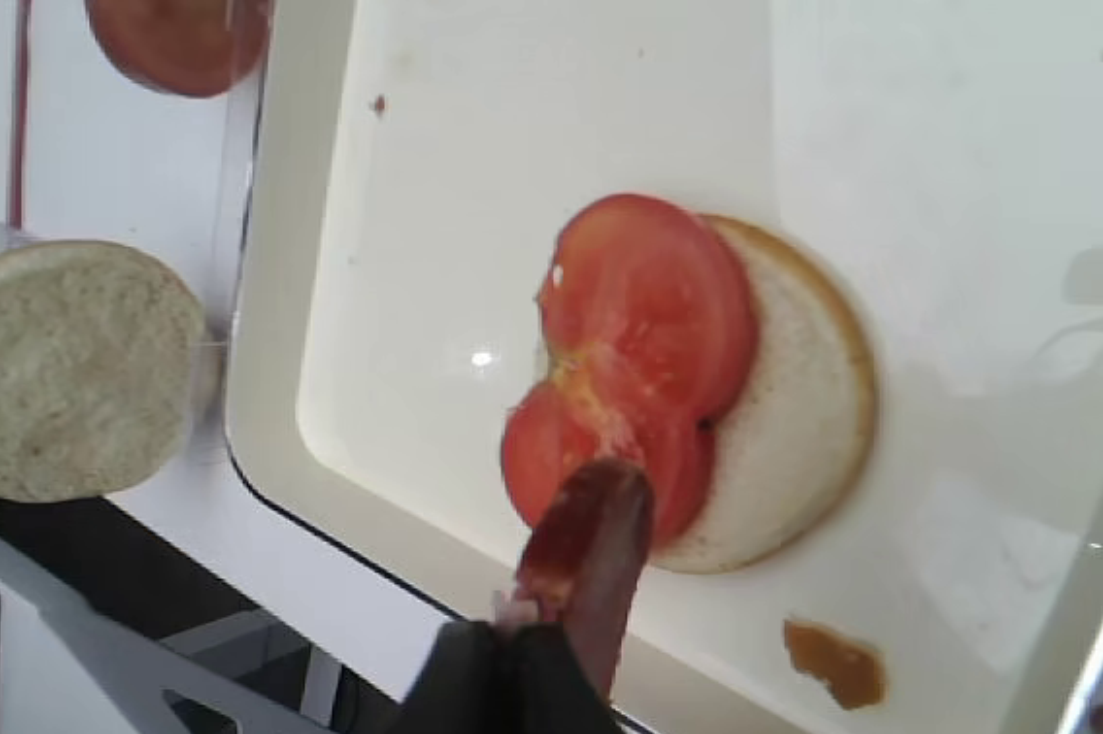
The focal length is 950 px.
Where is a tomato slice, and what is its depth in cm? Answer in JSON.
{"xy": [179, 47], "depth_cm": 28.4}
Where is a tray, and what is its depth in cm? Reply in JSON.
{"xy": [931, 146], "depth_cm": 20.6}
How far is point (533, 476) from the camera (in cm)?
25.0
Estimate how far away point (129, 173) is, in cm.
36.9
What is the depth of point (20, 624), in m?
0.416
